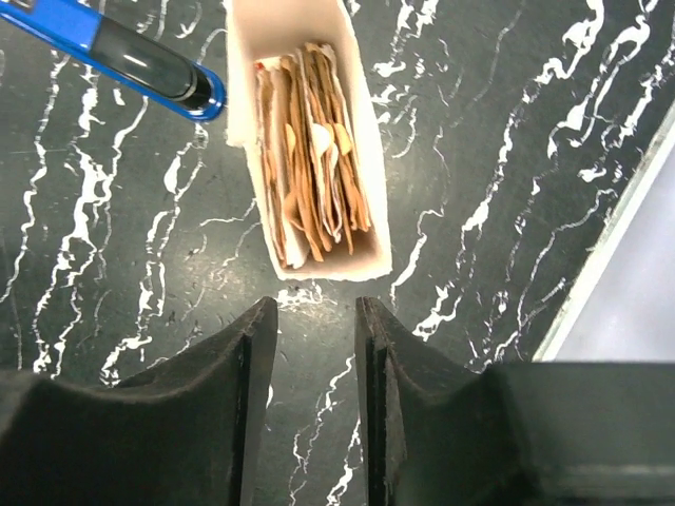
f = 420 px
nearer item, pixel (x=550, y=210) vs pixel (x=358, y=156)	pixel (x=358, y=156)
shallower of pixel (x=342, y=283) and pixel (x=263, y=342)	pixel (x=263, y=342)
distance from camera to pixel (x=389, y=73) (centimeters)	31
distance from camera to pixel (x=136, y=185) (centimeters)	31
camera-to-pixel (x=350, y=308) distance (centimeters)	35
